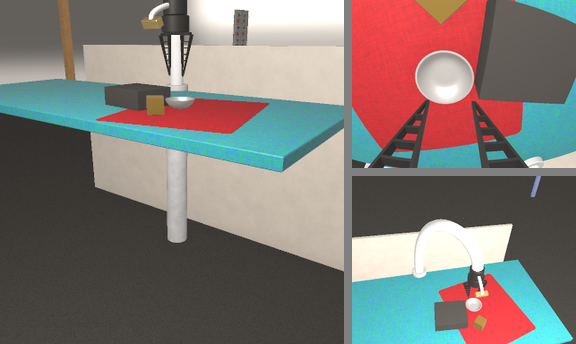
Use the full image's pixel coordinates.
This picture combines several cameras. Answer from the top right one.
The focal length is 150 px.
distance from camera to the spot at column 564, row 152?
15.5in

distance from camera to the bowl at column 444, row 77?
9.2in

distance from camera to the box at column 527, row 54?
6.7in

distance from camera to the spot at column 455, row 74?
9.1in

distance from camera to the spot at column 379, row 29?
7.6in

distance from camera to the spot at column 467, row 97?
10.1in

